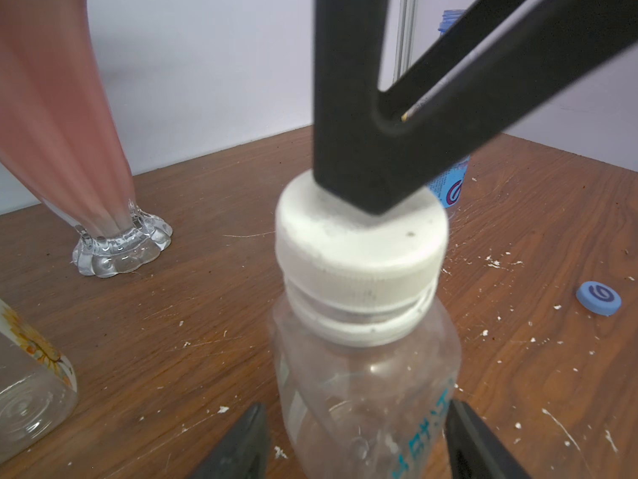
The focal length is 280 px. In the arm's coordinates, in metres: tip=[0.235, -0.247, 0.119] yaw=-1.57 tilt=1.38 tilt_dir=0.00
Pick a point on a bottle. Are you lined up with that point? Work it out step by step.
Bottle: at (16, 400)
Going straight down, the gripper lands at: (351, 409)
Gap right in the picture: about -0.201 m
Gap up in the picture: about 0.038 m
Picture right, in the arm's axes = (cos(yaw), sin(yaw)) = (cos(-1.57), sin(-1.57)) = (0.001, -1.000)
Picture up, in the arm's axes = (-sin(yaw), cos(yaw)) = (1.000, 0.001)
Move = gap right * picture right + gap up * picture up = -0.201 * (0.001, -1.000) + 0.038 * (1.000, 0.001) = (0.038, 0.201) m
Target = tip + move = (0.235, -0.247) + (0.038, 0.201) = (0.273, -0.046) m
Distance to move = sqrt(0.038^2 + 0.201^2) = 0.205 m
Lined up (within 0.02 m)? 0.205 >= 0.02, so no
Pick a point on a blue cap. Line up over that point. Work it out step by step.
Blue cap: at (597, 296)
Going straight down, the gripper lands at: (351, 409)
Gap right in the picture: about 0.231 m
Gap up in the picture: about 0.140 m
Picture right, in the arm's axes = (cos(yaw), sin(yaw)) = (cos(-1.57), sin(-1.57)) = (0.001, -1.000)
Picture up, in the arm's axes = (-sin(yaw), cos(yaw)) = (1.000, 0.001)
Move = gap right * picture right + gap up * picture up = 0.231 * (0.001, -1.000) + 0.140 * (1.000, 0.001) = (0.140, -0.231) m
Target = tip + move = (0.235, -0.247) + (0.140, -0.231) = (0.375, -0.478) m
Distance to move = sqrt(0.140^2 + (-0.231)^2) = 0.270 m
Lined up to begin with (within 0.02 m)? 0.270 >= 0.02, so no
